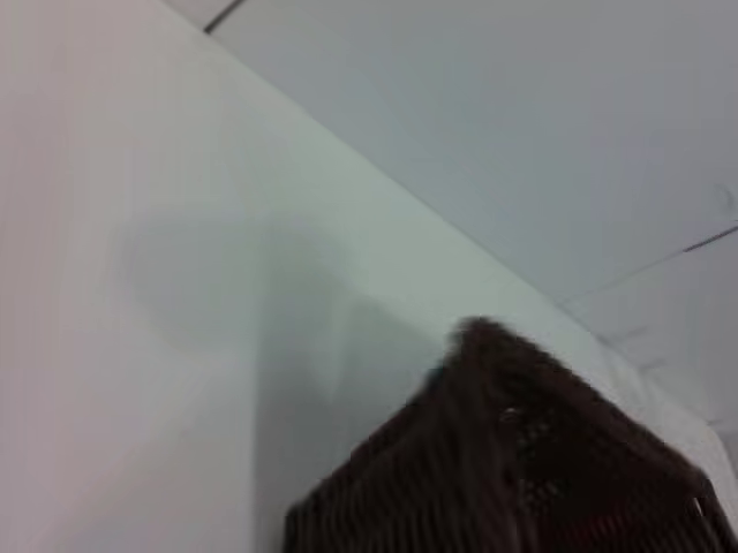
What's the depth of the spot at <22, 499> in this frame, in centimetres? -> The depth is 20.2 cm.
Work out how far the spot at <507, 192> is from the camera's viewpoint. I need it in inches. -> Roughly 18.7 in from the viewpoint.
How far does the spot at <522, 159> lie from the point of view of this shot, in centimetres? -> Close to 45.1 cm.
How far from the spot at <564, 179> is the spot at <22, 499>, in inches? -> The distance is about 14.7 in.
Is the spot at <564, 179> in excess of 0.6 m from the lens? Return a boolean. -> false
